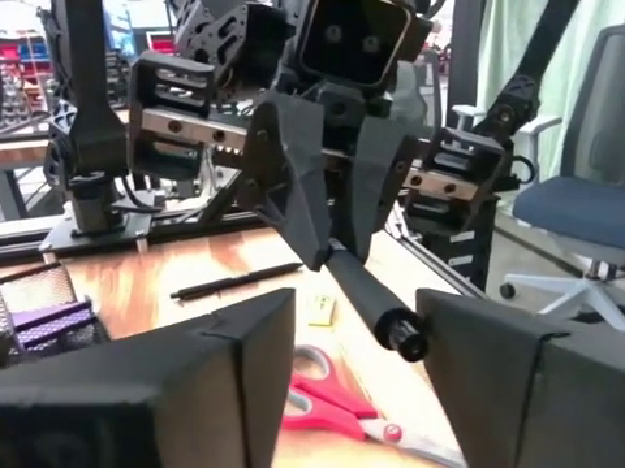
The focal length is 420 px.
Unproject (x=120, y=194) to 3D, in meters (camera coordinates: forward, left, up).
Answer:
(0.576, 0.260, 0.054)

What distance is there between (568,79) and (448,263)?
5.884 ft

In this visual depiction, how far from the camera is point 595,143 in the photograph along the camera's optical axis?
174.2 centimetres

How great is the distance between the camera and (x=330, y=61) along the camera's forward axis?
0.20 metres

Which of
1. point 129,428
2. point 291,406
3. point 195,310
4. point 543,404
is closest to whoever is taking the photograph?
point 129,428

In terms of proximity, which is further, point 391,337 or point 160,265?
point 160,265

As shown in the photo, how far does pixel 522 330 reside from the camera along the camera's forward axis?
0.06 metres

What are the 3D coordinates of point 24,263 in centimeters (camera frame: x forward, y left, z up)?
(53.2, 36.1, -3.7)

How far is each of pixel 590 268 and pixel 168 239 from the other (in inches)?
76.64

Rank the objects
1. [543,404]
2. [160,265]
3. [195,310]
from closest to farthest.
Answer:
[543,404], [195,310], [160,265]

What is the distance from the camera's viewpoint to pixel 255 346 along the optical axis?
0.234ft

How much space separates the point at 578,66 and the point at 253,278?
2.12 m

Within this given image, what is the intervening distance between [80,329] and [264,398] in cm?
32.2

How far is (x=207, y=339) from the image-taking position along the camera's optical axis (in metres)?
0.06

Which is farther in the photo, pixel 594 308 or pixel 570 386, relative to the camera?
pixel 594 308

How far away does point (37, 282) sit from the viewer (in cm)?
39.1

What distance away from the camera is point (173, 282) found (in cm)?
46.8

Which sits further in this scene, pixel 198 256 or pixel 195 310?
pixel 198 256

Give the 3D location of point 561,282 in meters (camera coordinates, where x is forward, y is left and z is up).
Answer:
(1.852, -1.119, -0.219)

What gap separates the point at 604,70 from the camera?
1.68 m

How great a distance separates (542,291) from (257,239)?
6.072ft

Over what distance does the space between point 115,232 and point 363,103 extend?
456mm

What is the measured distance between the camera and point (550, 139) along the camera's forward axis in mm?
1893
